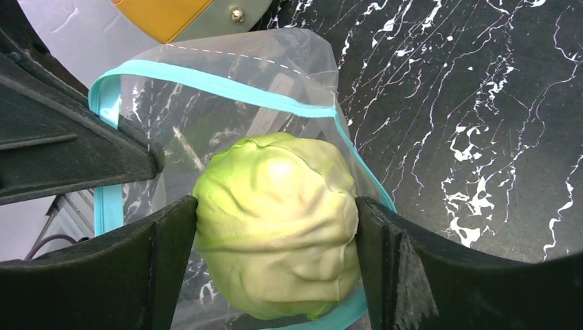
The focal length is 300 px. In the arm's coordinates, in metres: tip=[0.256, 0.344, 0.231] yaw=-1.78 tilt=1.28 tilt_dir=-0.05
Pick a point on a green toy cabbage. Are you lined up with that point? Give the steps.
Green toy cabbage: pixel (273, 190)
Going straight down, the gripper lands at: (275, 202)
Offset right in the image: about 0.013 m
Offset up in the image: about -0.001 m
Image right, in the arm's axes = (cos(yaw), sin(yaw)) = (cos(-1.78), sin(-1.78)) = (-0.208, -0.978)
Image up, in the arm's axes = (-sin(yaw), cos(yaw)) = (0.978, -0.208)
Move = offset right * image right + offset up * image up = 0.013 * (-0.208, -0.978) + (-0.001) * (0.978, -0.208) = (-0.004, -0.013) m
Target = tip + move = (0.256, 0.344) + (-0.004, -0.013) = (0.252, 0.331) m
Distance to move = sqrt((-0.004)^2 + (-0.013)^2) = 0.014 m
Lined up (within 0.02 m)? 0.014 < 0.02, so yes
